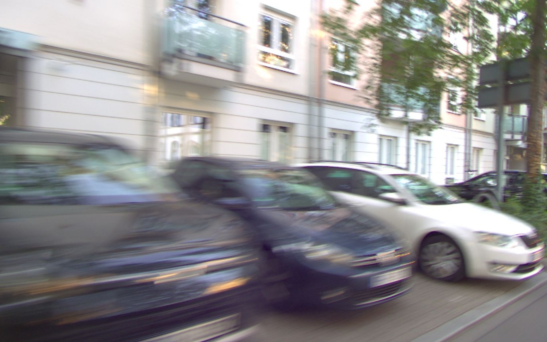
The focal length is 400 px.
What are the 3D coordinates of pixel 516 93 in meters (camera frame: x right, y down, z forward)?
(5.72, -1.77, 9.66)

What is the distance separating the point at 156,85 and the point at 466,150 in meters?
16.5

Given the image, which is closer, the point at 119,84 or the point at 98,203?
the point at 98,203

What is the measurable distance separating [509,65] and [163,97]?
8.23 meters

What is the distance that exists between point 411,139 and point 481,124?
288 inches

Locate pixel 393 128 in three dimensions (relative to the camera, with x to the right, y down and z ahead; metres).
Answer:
(4.59, -1.55, 15.45)

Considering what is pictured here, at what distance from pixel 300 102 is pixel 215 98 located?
3.05m

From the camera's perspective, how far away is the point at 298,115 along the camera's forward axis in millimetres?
11884

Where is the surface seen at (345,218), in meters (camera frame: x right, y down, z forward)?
(0.78, 0.50, 4.34)

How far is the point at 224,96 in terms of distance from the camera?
10.1m

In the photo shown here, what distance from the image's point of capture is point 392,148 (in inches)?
629

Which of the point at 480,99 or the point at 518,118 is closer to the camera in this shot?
the point at 480,99

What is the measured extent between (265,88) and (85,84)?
4820mm

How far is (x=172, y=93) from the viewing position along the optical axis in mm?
9083

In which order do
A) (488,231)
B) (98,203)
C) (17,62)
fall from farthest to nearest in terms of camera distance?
(17,62)
(488,231)
(98,203)

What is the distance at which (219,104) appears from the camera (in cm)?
999

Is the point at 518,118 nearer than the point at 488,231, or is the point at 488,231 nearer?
the point at 488,231

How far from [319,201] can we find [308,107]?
24.7ft

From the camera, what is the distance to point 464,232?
5259 millimetres

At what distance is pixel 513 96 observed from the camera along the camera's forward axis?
971 cm

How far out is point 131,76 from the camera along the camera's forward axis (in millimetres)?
8430

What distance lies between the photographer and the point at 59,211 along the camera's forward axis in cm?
250

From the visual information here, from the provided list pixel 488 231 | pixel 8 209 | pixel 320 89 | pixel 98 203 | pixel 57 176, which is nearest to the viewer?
pixel 8 209
